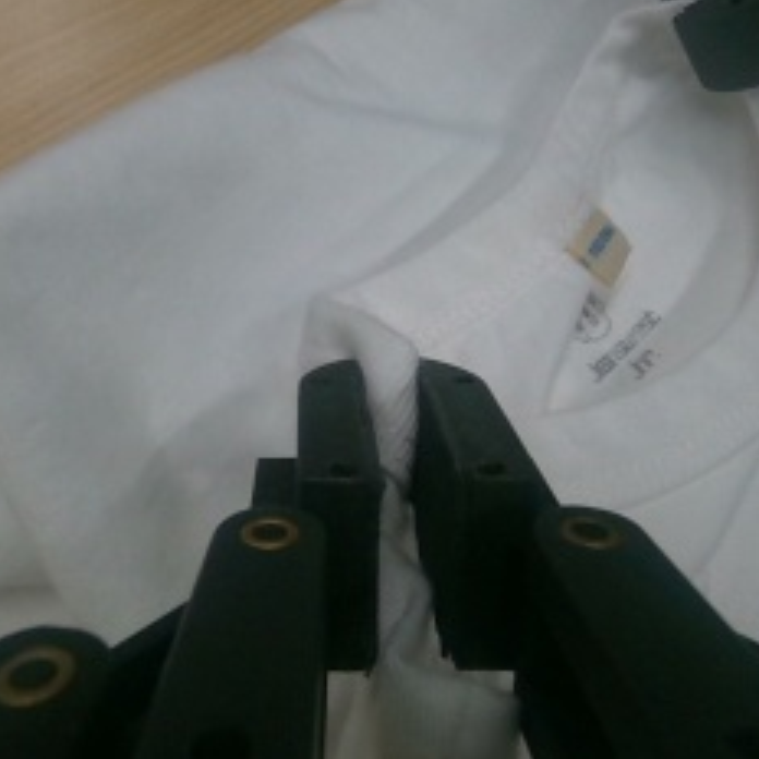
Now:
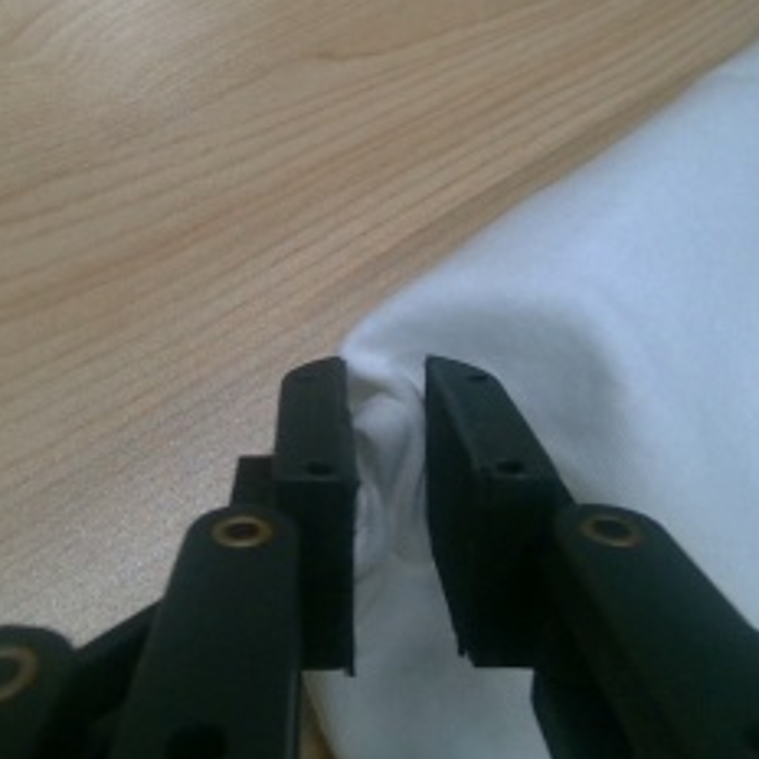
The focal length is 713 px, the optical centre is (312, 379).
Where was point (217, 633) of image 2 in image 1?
on the gripper
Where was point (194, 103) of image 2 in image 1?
out of view
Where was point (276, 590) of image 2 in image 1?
on the gripper
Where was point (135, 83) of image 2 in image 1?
out of view
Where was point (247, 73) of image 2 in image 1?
out of view
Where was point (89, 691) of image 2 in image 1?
on the gripper
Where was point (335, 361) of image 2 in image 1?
on the gripper
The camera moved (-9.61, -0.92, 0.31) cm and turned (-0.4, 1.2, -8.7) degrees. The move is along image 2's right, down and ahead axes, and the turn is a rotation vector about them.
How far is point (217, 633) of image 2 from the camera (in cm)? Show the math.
In image 1: it moves with the camera, so can't triangulate
Depth ~ 5.6 cm
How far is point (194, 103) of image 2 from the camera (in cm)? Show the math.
In image 1: out of view, so can't triangulate
Depth ~ 14.1 cm
